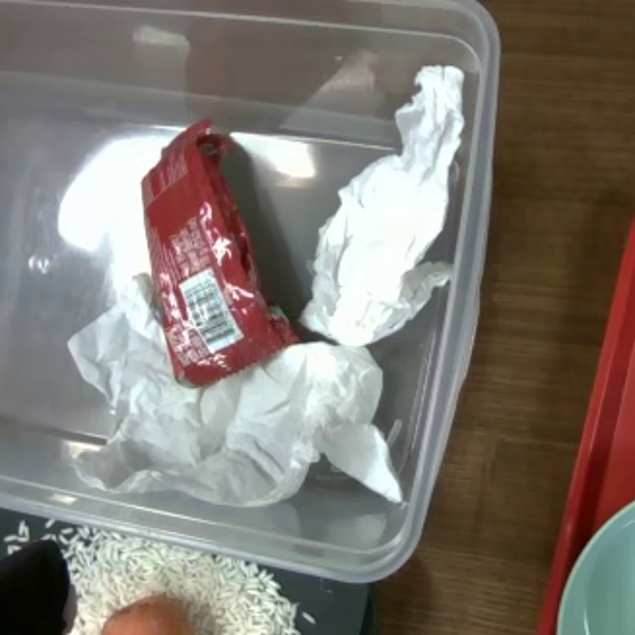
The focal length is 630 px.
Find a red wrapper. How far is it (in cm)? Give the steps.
Pixel: (228, 331)
Edges: (169, 144), (240, 370)
Span in the image = √((240 - 169)² + (370 - 144)²) = 237 px
Physical span ≈ 10.8 cm
Depth = focal length · physical span / span in the image = 630 · 10.8 / 237 = 28.7 cm
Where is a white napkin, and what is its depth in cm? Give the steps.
Pixel: (373, 284)
Edges: (365, 344), (424, 69)
Span in the image = √((424 - 365)² + (344 - 69)²) = 281 px
Physical span ≈ 10.8 cm
Depth = focal length · physical span / span in the image = 630 · 10.8 / 281 = 24.2 cm
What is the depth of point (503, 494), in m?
0.279
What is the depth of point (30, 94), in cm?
32.8
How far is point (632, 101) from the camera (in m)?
0.291
